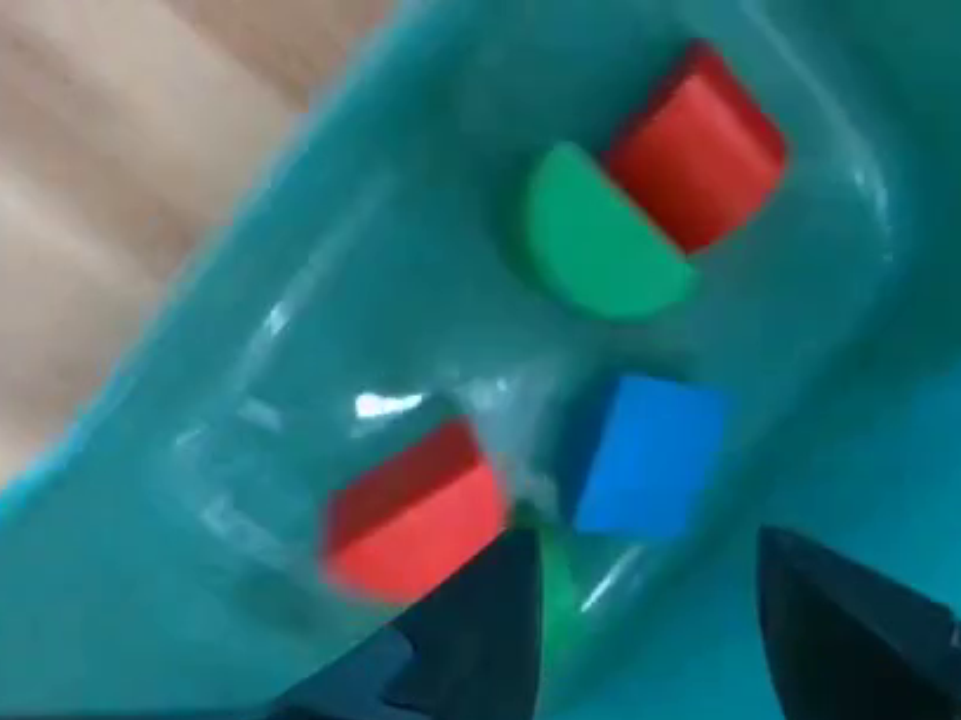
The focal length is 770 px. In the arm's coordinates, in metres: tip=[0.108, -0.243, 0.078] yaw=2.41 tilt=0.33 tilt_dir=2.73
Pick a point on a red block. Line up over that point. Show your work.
Red block: pixel (696, 161)
Spot straight below the gripper: (520, 414)
Gap right in the image ≈ 0.035 m
Gap up in the image ≈ 0.058 m
Image right, in the arm's axes = (cos(yaw), sin(yaw)) = (cos(2.41), sin(2.41)) = (-0.744, 0.668)
Image up, in the arm's axes = (-sin(yaw), cos(yaw)) = (-0.668, -0.744)
Move = gap right · image right + gap up · image up = 0.035 · (-0.744, 0.668) + 0.058 · (-0.668, -0.744) = (-0.065, -0.020) m
Goal = tip + move = (0.108, -0.243) + (-0.065, -0.020) = (0.043, -0.263) m
Length of the move = √((-0.065)² + (-0.020)²) = 0.068 m
Already lined up (within 0.02 m)? 0.068 ≥ 0.02, so no
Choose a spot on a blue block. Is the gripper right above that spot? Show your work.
Blue block: pixel (653, 457)
Spot straight below the gripper: (520, 414)
Gap right in the image ≈ 0.027 m
Gap up in the image ≈ -0.008 m
Image right, in the arm's axes = (cos(yaw), sin(yaw)) = (cos(2.41), sin(2.41)) = (-0.744, 0.668)
Image up, in the arm's axes = (-sin(yaw), cos(yaw)) = (-0.668, -0.744)
Move = gap right · image right + gap up · image up = 0.027 · (-0.744, 0.668) + (-0.008) · (-0.668, -0.744) = (-0.015, 0.024) m
Goal = tip + move = (0.108, -0.243) + (-0.015, 0.024) = (0.093, -0.219) m
Length of the move = √((-0.015)² + 0.024²) = 0.028 m
Lined up (within 0.02 m)? 0.028 ≥ 0.02, so no
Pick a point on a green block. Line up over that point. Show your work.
Green block: pixel (611, 267)
Spot straight below the gripper: (520, 414)
Gap right in the image ≈ 0.013 m
Gap up in the image ≈ 0.037 m
Image right, in the arm's axes = (cos(yaw), sin(yaw)) = (cos(2.41), sin(2.41)) = (-0.744, 0.668)
Image up, in the arm's axes = (-sin(yaw), cos(yaw)) = (-0.668, -0.744)
Move = gap right · image right + gap up · image up = 0.013 · (-0.744, 0.668) + 0.037 · (-0.668, -0.744) = (-0.034, -0.019) m
Goal = tip + move = (0.108, -0.243) + (-0.034, -0.019) = (0.074, -0.262) m
Length of the move = √((-0.034)² + (-0.019)²) = 0.039 m
Already lined up (within 0.02 m)? 0.039 ≥ 0.02, so no
